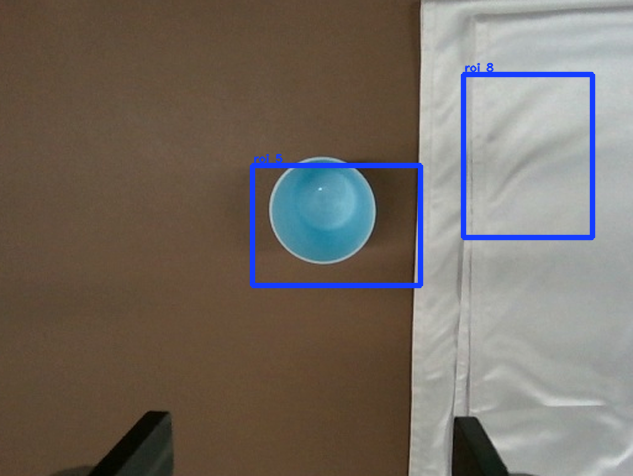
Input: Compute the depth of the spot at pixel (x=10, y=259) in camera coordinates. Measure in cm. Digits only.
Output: 45.3
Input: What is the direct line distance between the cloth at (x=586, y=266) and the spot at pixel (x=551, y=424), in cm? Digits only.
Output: 16.0
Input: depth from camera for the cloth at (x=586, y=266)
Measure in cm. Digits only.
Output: 41.9
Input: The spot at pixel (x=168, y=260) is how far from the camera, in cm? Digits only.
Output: 44.4
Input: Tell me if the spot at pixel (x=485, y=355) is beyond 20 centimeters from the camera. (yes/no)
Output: yes
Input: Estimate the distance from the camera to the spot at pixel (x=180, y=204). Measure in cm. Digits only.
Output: 43.5
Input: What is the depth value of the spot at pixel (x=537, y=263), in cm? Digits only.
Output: 42.1
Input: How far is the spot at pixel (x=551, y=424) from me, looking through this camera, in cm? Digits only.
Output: 44.7
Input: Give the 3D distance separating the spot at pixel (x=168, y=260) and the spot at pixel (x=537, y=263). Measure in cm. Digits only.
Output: 33.6
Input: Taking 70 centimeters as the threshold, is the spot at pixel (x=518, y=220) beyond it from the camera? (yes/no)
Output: no
